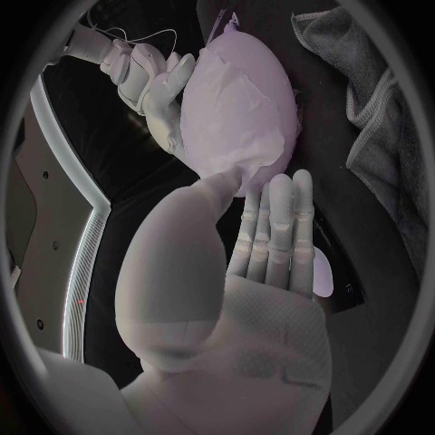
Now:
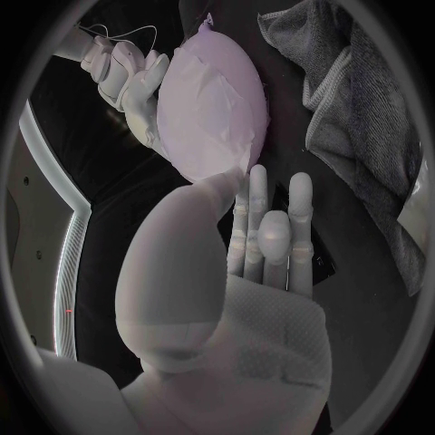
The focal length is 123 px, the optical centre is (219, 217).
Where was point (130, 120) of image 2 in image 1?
[151, 125]
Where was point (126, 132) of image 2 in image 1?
[147, 136]
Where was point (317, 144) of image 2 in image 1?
[361, 165]
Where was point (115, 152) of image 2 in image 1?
[135, 155]
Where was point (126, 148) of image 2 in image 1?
[146, 151]
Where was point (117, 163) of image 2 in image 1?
[137, 166]
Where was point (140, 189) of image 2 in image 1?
[160, 193]
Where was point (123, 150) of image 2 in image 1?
[144, 154]
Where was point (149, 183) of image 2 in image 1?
[168, 187]
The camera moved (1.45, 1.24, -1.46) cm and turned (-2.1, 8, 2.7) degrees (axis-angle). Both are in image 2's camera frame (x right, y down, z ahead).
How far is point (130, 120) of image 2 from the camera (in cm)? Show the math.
In image 1: (151, 125)
Lens distortion: too large to triangulate
Depth by eye ≈ 18.7 cm
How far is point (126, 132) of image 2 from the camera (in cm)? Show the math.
In image 1: (147, 136)
Lens distortion: too large to triangulate
Depth by eye ≈ 77.1 cm
